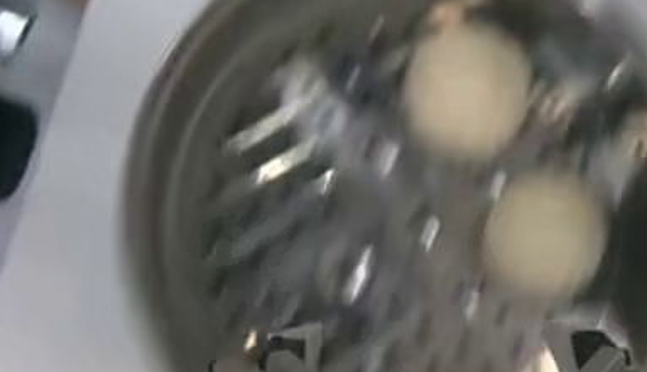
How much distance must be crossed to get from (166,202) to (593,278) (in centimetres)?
24.7

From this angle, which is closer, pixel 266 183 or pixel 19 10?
pixel 266 183

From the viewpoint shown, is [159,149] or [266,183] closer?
[159,149]

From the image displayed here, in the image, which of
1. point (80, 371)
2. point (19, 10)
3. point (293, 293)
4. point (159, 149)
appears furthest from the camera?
point (19, 10)

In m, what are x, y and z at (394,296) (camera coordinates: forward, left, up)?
(0.333, -0.044, -0.067)

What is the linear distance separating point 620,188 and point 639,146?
27 millimetres

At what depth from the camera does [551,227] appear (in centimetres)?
29.8

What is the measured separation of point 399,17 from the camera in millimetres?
352

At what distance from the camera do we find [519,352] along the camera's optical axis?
1.085ft

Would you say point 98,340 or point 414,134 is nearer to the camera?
point 414,134

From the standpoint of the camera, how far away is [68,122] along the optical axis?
19.24 inches

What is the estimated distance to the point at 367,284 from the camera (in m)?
0.332

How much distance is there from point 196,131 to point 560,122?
22.4 cm

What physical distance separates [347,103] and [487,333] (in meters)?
0.166

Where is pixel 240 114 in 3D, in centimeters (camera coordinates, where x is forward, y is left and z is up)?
(34.0, 4.7, 4.2)

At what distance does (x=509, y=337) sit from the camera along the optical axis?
13.06 inches

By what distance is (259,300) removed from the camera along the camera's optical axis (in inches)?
12.89

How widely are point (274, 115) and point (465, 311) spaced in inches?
6.54

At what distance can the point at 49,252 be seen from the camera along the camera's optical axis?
0.472 m

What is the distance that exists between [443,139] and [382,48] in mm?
73

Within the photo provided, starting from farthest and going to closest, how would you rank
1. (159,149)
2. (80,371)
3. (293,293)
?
(80,371) > (293,293) > (159,149)

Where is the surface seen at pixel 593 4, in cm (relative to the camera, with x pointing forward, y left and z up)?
(28.6, -14.6, 9.9)

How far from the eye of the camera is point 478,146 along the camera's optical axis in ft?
1.060
